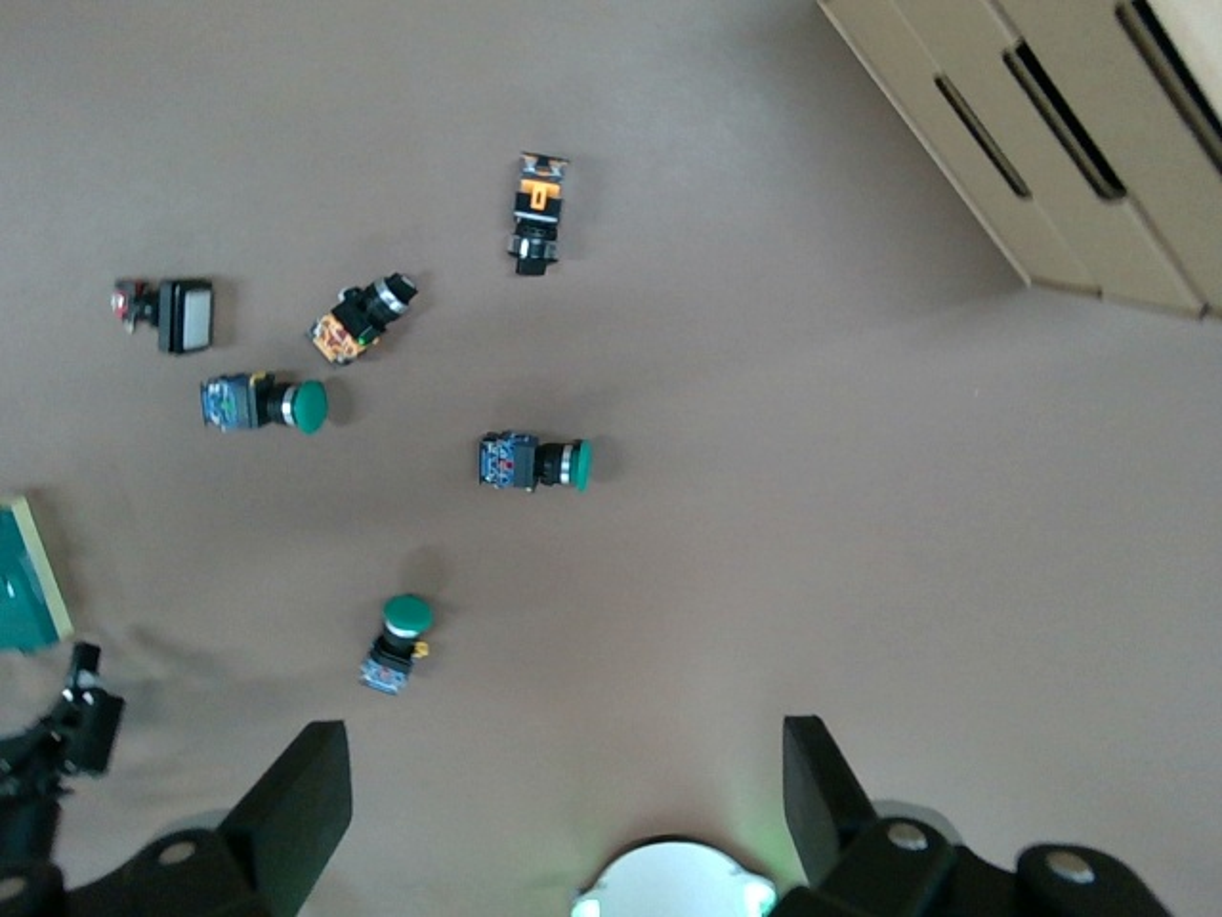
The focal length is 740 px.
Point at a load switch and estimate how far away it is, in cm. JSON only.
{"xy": [188, 316], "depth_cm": 49.9}
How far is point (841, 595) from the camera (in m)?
0.599
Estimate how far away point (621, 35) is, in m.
0.465
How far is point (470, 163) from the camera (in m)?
0.491
